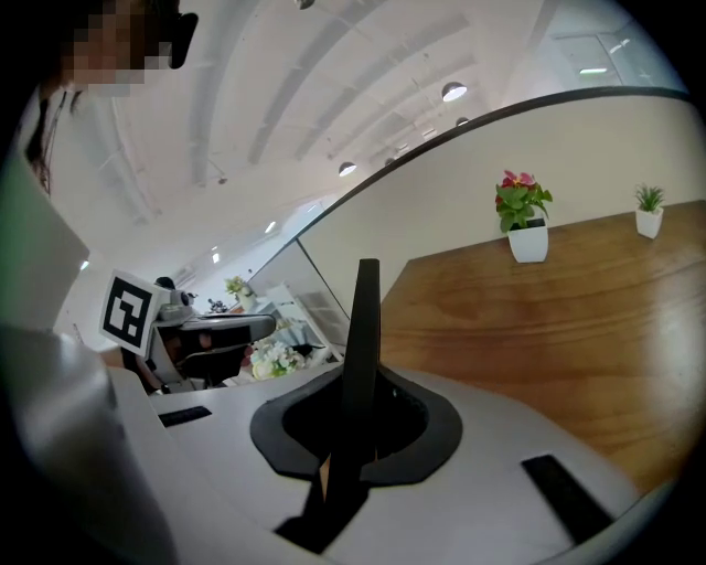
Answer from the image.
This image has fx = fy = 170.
Q: Work out whether the spot at pixel (220,266) or the spot at pixel (492,164) is the more distant one.
A: The spot at pixel (220,266)
Q: Is the spot at pixel (282,274) less than 200 cm from the camera?
A: Yes
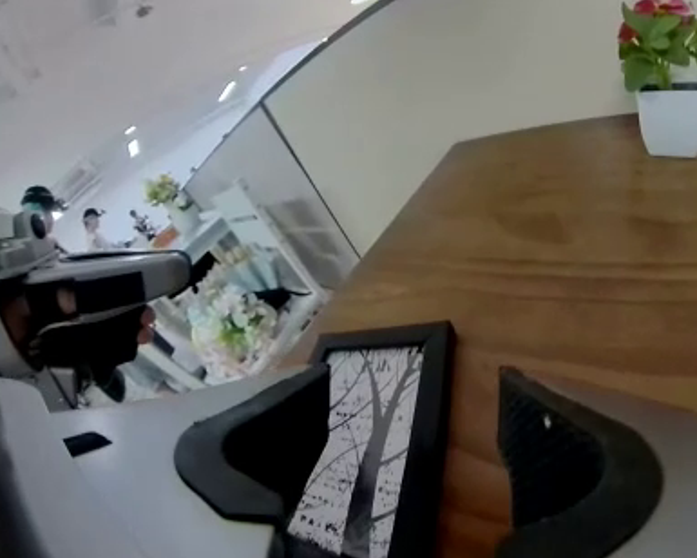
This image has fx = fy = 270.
Q: Work out whether the spot at pixel (429,383) or the spot at pixel (480,200) is the more distant one.
A: The spot at pixel (480,200)
Q: Is the spot at pixel (401,426) less than 7.3 cm from the camera?
A: No
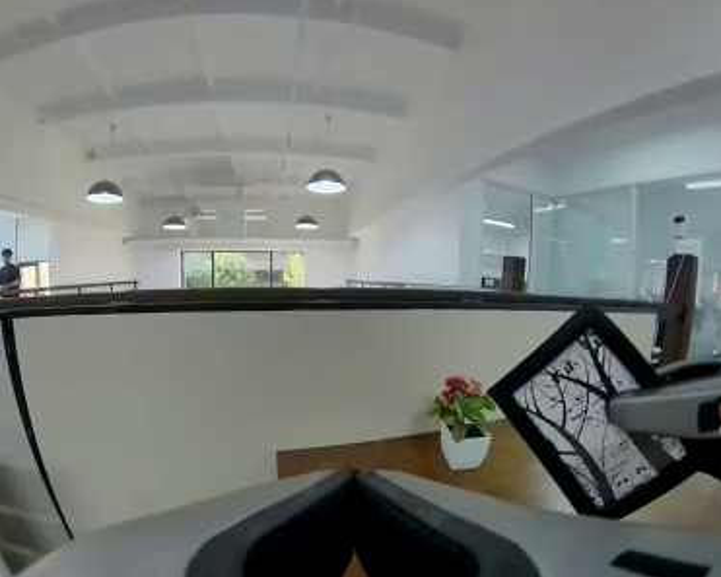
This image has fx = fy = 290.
Q: Work out whether the spot at pixel (436,496) or the spot at pixel (117,434) is the more distant one.
A: The spot at pixel (117,434)
Q: Is the spot at pixel (220,405) less than 18 cm from the camera?
A: No
